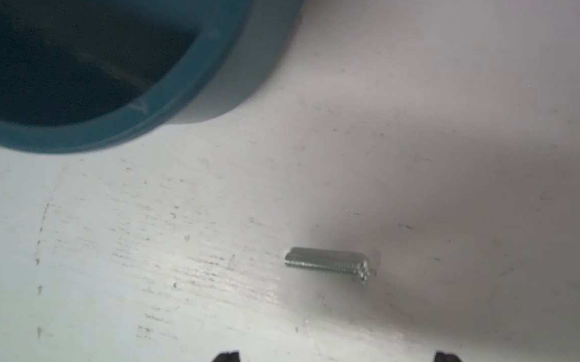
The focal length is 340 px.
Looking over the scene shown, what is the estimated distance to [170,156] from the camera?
148 millimetres

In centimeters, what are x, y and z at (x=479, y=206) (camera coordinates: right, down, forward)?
(7.2, 0.9, 12.2)

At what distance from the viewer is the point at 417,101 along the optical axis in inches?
4.88

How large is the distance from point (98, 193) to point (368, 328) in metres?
0.126

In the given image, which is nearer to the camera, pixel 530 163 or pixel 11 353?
pixel 530 163

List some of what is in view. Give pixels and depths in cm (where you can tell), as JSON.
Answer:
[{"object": "teal storage box", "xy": [241, 50]}, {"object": "short screw", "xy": [328, 265], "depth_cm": 13.4}]

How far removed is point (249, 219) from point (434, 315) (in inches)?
3.22

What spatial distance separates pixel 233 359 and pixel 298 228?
0.173 feet

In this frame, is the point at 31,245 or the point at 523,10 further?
the point at 31,245

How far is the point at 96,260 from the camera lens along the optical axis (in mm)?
160

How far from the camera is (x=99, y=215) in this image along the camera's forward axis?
158 millimetres

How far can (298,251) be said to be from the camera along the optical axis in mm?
139

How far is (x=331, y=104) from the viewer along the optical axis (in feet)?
0.430

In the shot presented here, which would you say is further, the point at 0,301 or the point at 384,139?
the point at 0,301

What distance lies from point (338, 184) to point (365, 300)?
0.148 feet

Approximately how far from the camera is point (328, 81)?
131 mm

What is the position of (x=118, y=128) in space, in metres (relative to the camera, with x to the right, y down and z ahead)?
(-0.036, -0.010, 0.078)

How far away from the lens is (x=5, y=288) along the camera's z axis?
17.2cm
